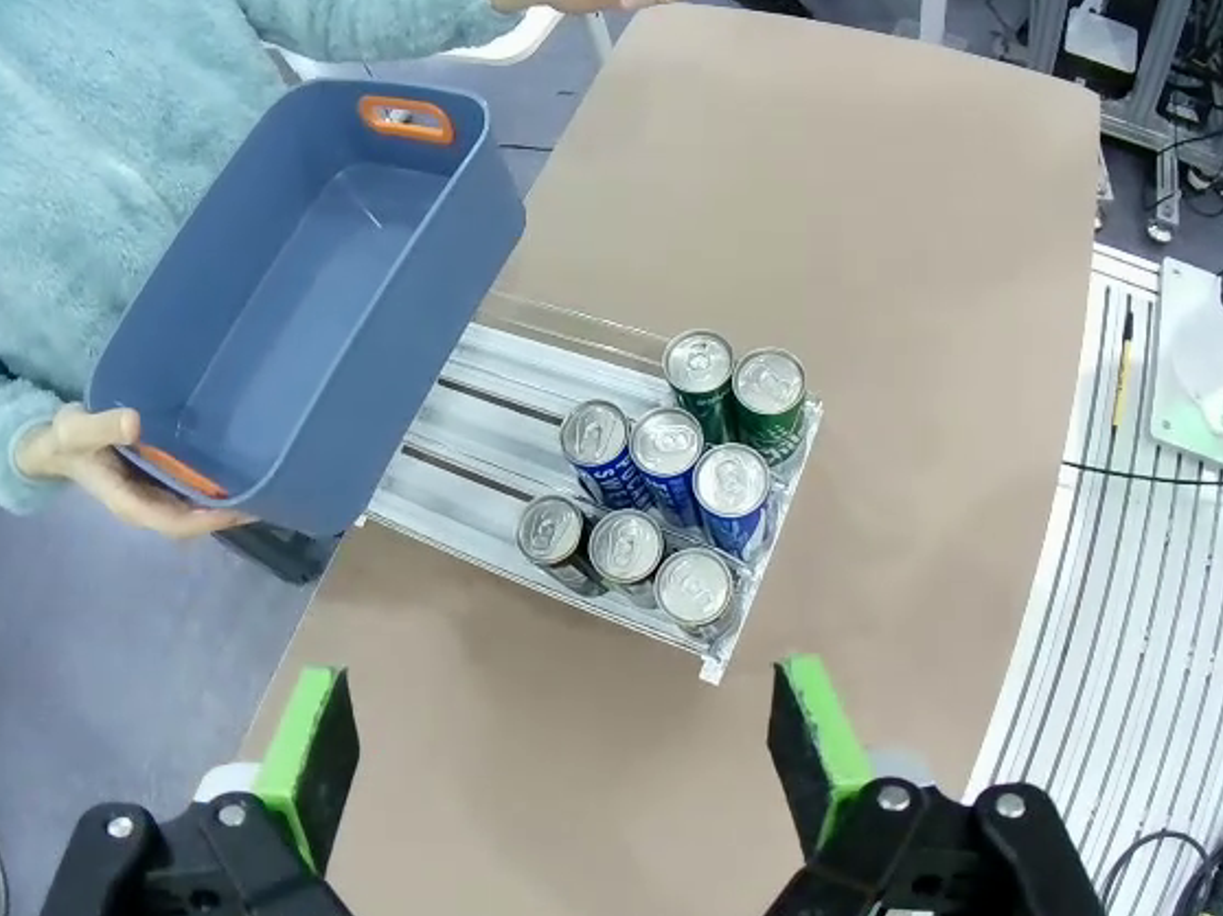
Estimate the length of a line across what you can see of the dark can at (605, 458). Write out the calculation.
Real size ≈ 3.8 cm
Edges: (574, 468), (626, 452)
Size in pixels = √((626 − 574)² + (468 − 452)²) = 54 px
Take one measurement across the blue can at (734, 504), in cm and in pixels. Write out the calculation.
Real size ≈ 4.5 cm
Edges: (700, 504), (768, 504)
Size in pixels = 768 − 700 = 68 px
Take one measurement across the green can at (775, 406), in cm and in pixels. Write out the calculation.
Real size ≈ 4.6 cm
Edges: (737, 406), (803, 406)
Size in pixels = 803 − 737 = 66 px
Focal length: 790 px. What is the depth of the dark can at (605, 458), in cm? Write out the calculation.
Depth = focal length × real size / size in pixels = 790 × 3.8 / 54 = 55.6 cm
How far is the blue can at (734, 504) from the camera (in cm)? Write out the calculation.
Depth = focal length × real size / size in pixels = 790 × 4.5 / 68 = 52.3 cm
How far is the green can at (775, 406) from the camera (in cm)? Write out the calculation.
Depth = focal length × real size / size in pixels = 790 × 4.6 / 66 = 55.1 cm
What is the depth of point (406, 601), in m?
0.693
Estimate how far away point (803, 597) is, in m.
0.607
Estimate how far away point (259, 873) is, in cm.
8.6
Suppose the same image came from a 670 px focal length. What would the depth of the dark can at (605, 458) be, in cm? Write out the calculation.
Depth = focal length × real size / size in pixels = 670 × 3.8 / 54 = 47.1 cm
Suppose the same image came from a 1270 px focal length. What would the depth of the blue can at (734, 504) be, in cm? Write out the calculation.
Depth = focal length × real size / size in pixels = 1270 × 4.5 / 68 = 84.0 cm
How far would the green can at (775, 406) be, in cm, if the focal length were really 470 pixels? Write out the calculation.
Depth = focal length × real size / size in pixels = 470 × 4.6 / 66 = 32.8 cm
